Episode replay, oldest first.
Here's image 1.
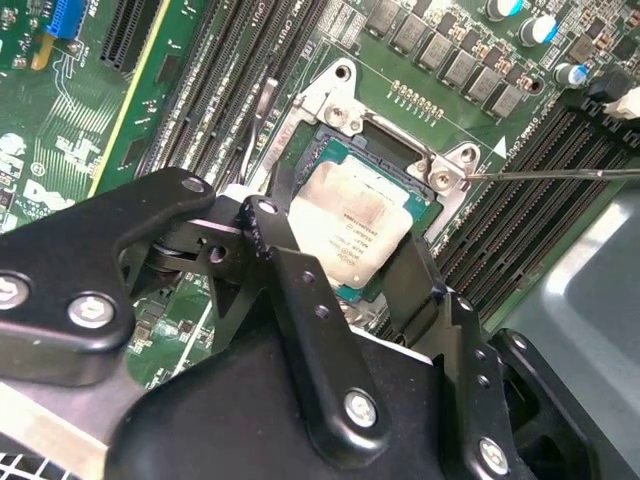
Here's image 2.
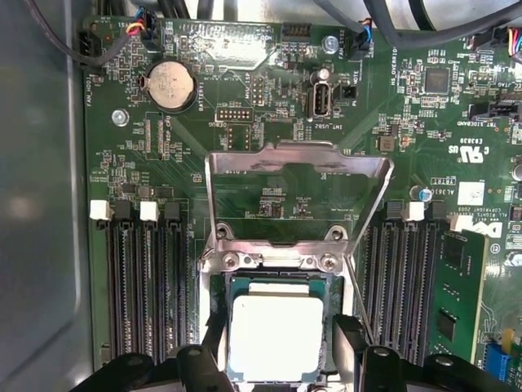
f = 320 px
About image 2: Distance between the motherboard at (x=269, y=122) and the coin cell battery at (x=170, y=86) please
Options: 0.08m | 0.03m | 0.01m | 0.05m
0.05m
